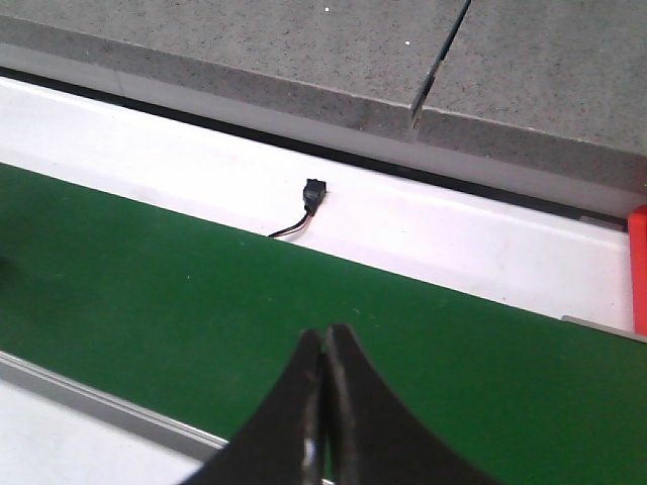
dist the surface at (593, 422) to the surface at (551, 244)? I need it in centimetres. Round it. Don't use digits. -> Twenty-one centimetres
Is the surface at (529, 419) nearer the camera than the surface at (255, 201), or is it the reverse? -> The surface at (529, 419)
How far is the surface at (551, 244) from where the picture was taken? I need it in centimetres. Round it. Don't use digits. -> Forty-six centimetres
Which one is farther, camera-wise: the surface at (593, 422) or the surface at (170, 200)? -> The surface at (170, 200)
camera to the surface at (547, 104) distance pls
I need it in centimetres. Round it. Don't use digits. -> Forty-five centimetres
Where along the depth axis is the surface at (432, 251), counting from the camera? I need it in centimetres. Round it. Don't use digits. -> Forty-six centimetres
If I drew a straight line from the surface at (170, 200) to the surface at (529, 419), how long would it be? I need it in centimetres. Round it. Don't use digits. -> Thirty-eight centimetres
